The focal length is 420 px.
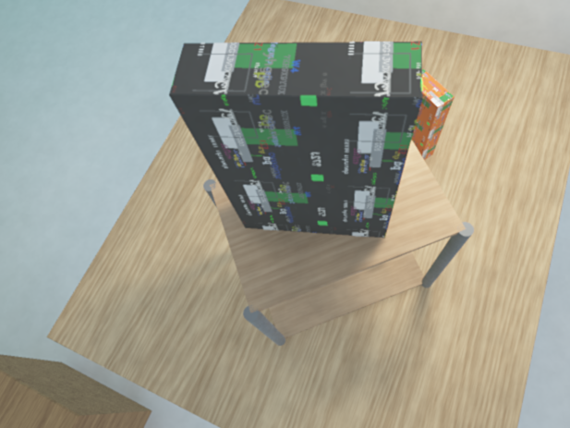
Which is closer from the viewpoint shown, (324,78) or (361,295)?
(324,78)

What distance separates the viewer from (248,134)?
1.195 ft

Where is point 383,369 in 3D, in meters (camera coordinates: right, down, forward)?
(0.177, 0.279, 0.751)

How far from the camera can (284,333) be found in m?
0.790

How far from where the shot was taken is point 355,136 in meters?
0.347

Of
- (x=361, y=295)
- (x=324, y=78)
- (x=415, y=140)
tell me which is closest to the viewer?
(x=324, y=78)

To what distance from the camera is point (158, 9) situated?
2496 millimetres

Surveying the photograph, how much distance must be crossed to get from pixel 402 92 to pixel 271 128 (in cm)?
11.1

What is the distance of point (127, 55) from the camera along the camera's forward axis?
237.5 centimetres

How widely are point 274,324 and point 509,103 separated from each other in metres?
0.708

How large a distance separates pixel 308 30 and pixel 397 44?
86.3 cm

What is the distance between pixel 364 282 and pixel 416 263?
107mm

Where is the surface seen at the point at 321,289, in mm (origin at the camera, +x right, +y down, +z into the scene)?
(72, 148, 814)

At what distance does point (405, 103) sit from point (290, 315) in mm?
575

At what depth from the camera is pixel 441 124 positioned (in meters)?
0.800

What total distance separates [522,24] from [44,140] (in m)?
2.202

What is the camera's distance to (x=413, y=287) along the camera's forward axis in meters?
0.794

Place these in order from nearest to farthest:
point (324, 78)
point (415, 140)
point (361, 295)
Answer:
1. point (324, 78)
2. point (361, 295)
3. point (415, 140)

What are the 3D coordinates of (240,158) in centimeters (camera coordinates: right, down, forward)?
(-4.3, -5.4, 40.5)

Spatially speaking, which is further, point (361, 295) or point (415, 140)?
point (415, 140)

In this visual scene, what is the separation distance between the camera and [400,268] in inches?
31.94

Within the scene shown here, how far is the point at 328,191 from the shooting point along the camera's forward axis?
0.448m
